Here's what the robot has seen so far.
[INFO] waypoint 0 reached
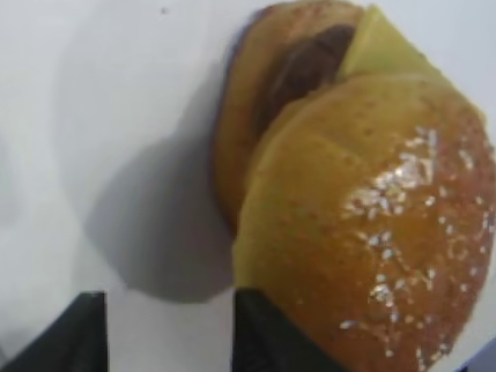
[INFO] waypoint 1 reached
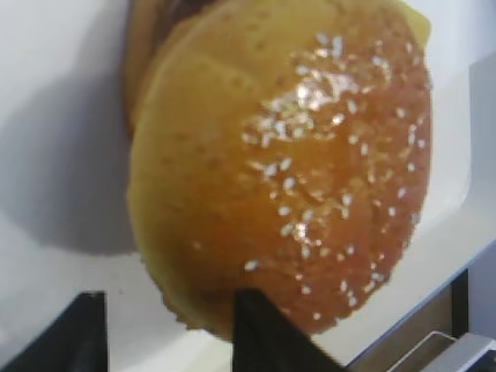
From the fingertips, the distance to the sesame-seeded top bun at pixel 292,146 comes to 50 mm.
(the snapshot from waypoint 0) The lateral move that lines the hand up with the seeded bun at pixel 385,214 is 48 mm to the right.
